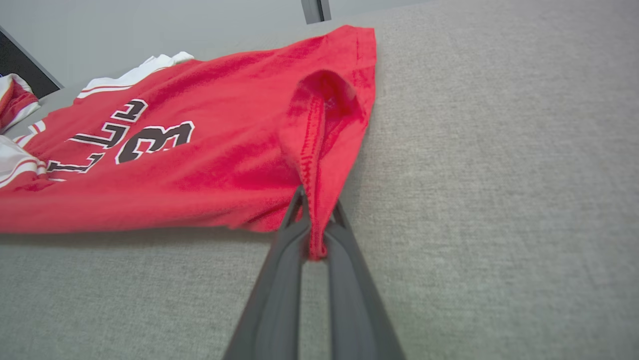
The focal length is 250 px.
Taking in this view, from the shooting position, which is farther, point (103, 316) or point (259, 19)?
point (259, 19)

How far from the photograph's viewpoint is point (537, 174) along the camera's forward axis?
125mm

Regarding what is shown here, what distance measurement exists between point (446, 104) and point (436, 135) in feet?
0.10

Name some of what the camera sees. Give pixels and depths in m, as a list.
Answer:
- garment (200, 149): 0.171 m

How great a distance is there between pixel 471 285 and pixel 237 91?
0.710 feet

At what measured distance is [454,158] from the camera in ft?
0.46

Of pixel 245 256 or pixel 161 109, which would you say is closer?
pixel 245 256

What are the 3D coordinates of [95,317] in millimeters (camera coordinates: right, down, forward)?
(-132, 83, 136)

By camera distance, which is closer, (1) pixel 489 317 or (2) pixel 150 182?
(1) pixel 489 317

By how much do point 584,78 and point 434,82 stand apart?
0.323 feet

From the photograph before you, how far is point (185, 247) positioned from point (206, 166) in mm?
51

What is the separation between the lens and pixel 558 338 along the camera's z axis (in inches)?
3.47

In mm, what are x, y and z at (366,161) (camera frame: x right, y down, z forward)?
(30, -10, 152)

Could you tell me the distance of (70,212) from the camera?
0.15 m

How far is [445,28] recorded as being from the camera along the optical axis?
236 mm

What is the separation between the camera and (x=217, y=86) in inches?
8.99

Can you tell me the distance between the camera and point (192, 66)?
25.1cm

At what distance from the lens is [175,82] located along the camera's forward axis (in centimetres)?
23.4
